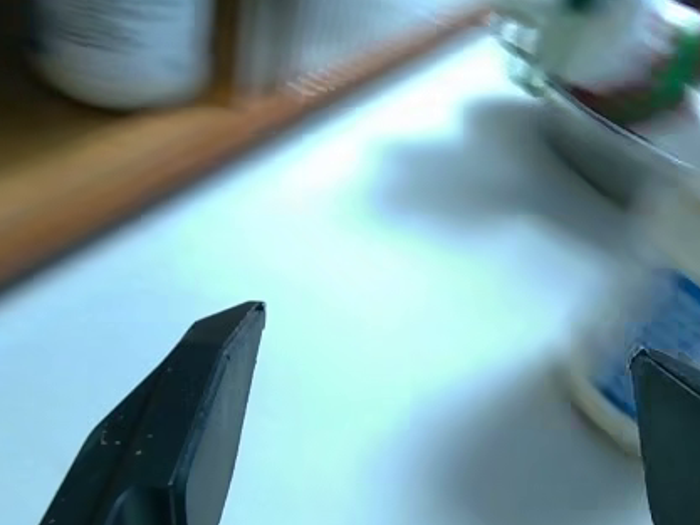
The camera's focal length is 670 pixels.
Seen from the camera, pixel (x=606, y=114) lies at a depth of 0.298 meters.
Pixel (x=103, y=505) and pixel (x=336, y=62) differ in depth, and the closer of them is pixel (x=103, y=505).
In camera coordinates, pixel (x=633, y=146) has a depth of 0.284 meters.
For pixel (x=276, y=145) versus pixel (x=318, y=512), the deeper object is pixel (x=276, y=145).
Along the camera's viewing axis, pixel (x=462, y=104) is 0.375 meters out.
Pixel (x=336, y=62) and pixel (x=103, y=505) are 0.266 meters apart.
